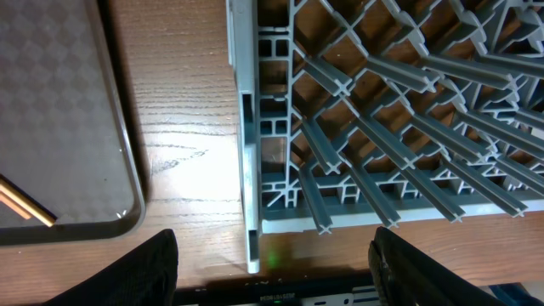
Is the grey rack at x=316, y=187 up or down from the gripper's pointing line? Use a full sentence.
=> In gripper coordinates, the vertical direction toward the grey rack at x=316, y=187 is down.
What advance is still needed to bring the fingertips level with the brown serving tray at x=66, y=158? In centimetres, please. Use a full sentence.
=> The forward offset of the brown serving tray at x=66, y=158 from the gripper's fingertips along the gripper's pointing direction is 15.6 cm.
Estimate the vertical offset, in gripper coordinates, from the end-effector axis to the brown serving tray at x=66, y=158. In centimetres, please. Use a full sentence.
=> The TCP, moving up or down in the gripper's own frame to center on the brown serving tray at x=66, y=158, needs to go 4.0 cm down.
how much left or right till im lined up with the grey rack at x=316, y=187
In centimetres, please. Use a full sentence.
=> Measured sideways from the fingers, the position of the grey rack at x=316, y=187 is 4.1 cm right.
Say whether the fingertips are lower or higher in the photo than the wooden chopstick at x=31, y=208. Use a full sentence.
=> The fingertips are lower in the photo.
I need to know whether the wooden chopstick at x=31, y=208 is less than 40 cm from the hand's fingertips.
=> yes
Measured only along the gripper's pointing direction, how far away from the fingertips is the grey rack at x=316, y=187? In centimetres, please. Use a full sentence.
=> The remaining forward travel before the fingers are even with the grey rack at x=316, y=187 is 13.9 cm.
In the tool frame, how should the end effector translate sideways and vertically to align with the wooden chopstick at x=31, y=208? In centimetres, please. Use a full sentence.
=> The sideways and vertical offset from the gripper's axis to the wooden chopstick at x=31, y=208 is 23.7 cm left and 9.2 cm down.
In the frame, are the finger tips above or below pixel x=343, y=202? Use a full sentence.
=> In the frame, the finger tips are below pixel x=343, y=202.
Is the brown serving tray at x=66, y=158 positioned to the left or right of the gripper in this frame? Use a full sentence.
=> Relative to my fingers, the brown serving tray at x=66, y=158 is on my left.
